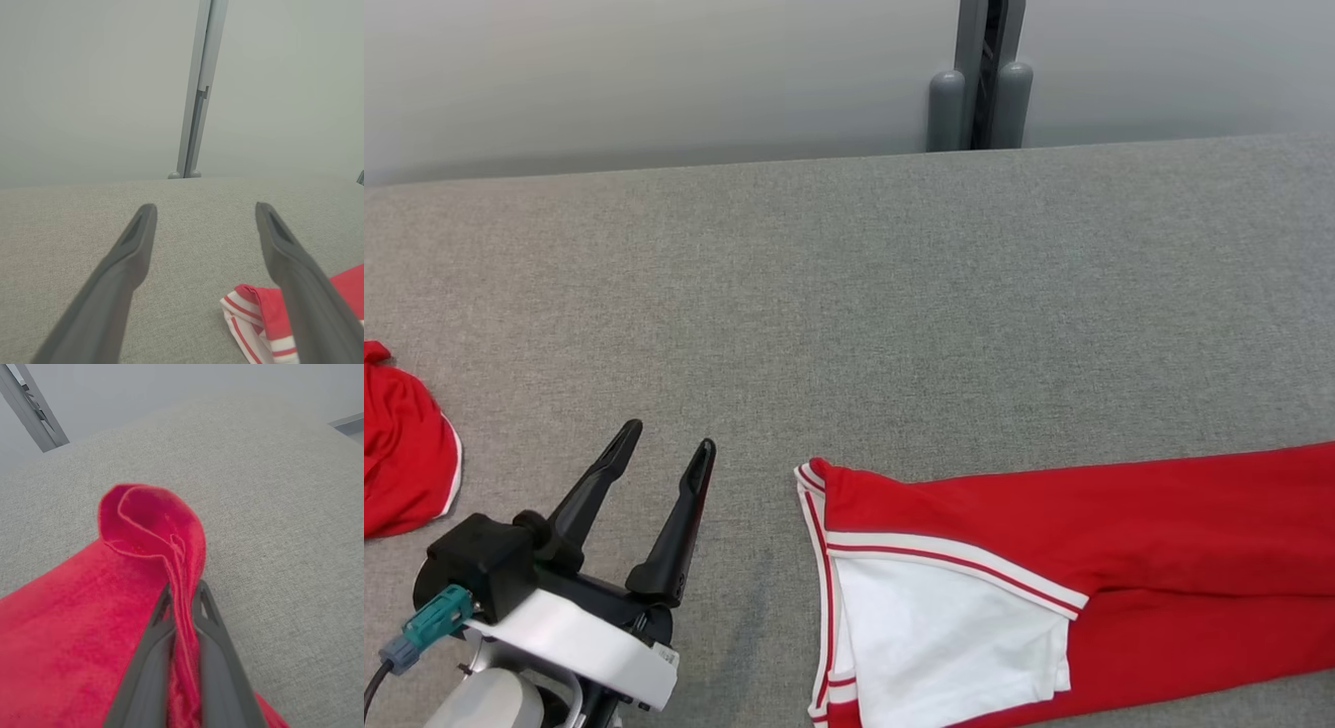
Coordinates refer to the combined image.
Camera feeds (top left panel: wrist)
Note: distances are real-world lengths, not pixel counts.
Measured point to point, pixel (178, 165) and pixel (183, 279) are 55.4 cm apart.
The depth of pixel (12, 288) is 21.9 cm.
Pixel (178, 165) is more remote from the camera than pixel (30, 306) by 57.1 cm.
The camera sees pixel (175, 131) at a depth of 72.0 cm.
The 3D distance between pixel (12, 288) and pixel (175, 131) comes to 56.7 cm.
